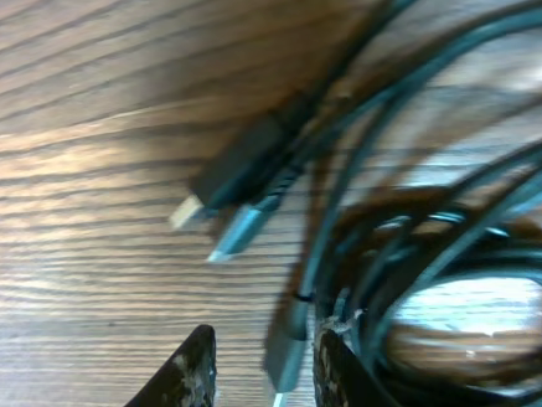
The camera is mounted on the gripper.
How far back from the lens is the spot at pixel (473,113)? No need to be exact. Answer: I'd say 95 mm.
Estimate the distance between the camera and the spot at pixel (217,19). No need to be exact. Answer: Depth: 94 mm.
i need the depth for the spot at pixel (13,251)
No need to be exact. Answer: The depth is 143 mm.
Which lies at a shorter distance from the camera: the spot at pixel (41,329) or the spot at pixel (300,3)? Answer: The closer one is the spot at pixel (300,3).
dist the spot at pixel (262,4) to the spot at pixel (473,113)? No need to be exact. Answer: Roughly 55 mm.
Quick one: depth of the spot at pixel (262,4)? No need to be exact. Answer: Depth: 91 mm.
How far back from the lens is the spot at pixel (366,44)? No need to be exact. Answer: Around 92 mm.
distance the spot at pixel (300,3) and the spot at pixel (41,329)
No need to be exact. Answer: They're about 155 mm apart.
